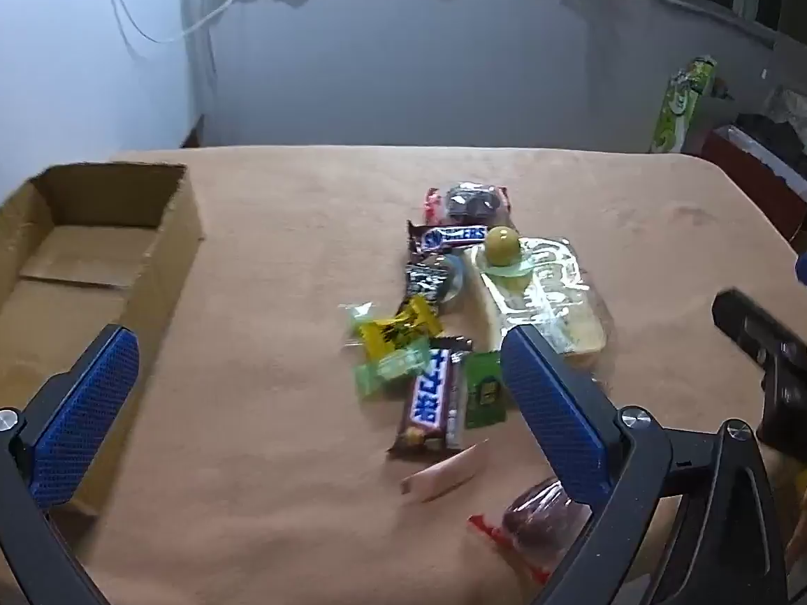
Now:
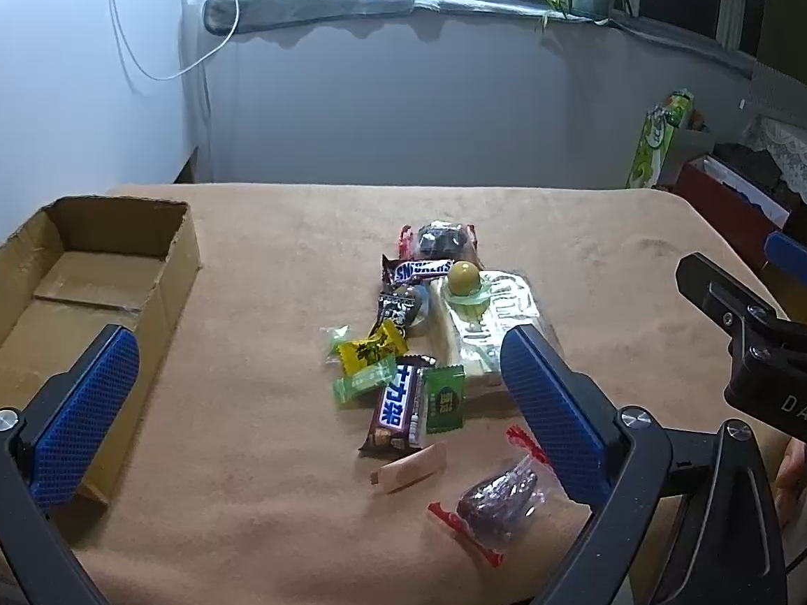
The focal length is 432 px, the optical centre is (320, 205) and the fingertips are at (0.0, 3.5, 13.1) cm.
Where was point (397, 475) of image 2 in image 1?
[432, 482]
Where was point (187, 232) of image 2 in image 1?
[186, 199]
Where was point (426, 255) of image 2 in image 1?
[456, 220]
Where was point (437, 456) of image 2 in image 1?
[478, 457]
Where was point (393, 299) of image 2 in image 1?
[421, 270]
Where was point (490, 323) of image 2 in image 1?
[536, 298]
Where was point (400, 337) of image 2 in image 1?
[431, 315]
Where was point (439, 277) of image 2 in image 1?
[473, 245]
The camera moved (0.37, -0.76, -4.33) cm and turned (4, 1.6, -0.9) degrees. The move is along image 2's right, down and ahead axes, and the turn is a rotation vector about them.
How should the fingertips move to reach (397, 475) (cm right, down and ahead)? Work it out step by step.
Match in image 1: (432, 482)
Lens distortion: large, but it mostly cancels out here
Without the rotation = (432, 482) rotated by (-4, -1.6, 0.9) degrees = (420, 526)
Parallax in y = 526 − 475 = 51 px
Pixels from centre = 526 − 205 = 321 px
Depth = (focal length × move down − pixels from centre × move ahead) ÷ parallax = (432 × (-0.76) − 321 × (-4.33)) ÷ 51 = (-328.32 − (-1389.93)) ÷ 51 = 1061.61 ÷ 51 = 20.8 cm
Right of the camera ≈ 4.4 cm
Down from the camera ≈ 15.4 cm
From the fingertips = (right, down, depth) − fingertips = (4.4, 15.4, 20.8) − (0.0, 3.5, 13.1) = (4.4, 11.9, 7.7) cm
Would the fingertips close on that exact spot? no
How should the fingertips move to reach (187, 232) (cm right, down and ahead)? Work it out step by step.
Match in image 1: (186, 199)
Lens distortion: too large to triangulate
Depth ≈ 34.9 cm
Right of the camera ≈ -11.1 cm
Down from the camera ≈ 2.3 cm
From the fingertips = (right, down, depth) − fingertips = (-11.1, 2.3, 34.9) − (0.0, 3.5, 13.1) = (-11.1, -1.2, 21.8) cm
Would the fingertips close on that exact spot? no
